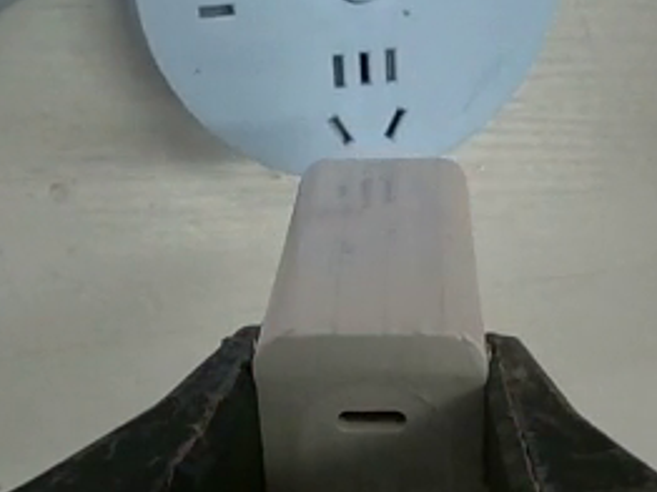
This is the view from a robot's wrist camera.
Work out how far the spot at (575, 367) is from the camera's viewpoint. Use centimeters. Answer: Around 31.7 cm
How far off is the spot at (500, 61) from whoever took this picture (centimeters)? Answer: Around 23.9 cm
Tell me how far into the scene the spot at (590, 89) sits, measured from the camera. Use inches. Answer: Around 11.1 in
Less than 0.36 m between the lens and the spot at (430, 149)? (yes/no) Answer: Yes
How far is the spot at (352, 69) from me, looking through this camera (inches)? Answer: Around 9.1 in
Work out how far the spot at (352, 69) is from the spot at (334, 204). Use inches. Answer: Around 3.4 in
